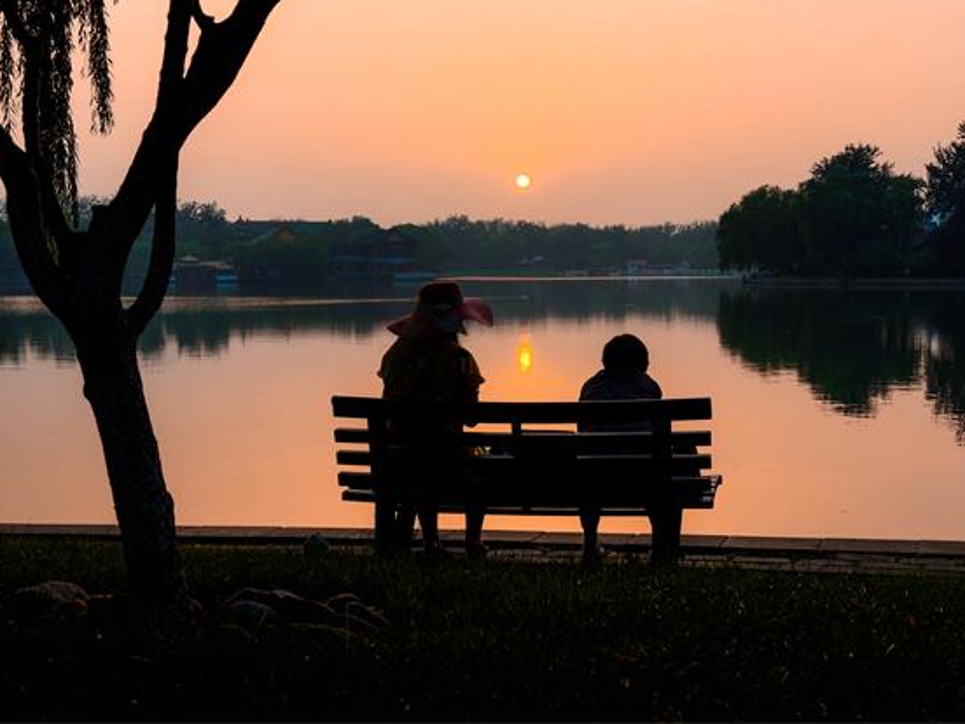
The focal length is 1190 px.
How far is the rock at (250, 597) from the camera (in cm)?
498.0
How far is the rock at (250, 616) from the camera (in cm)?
471.1
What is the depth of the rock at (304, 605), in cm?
483.6
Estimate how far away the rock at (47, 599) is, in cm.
482.8
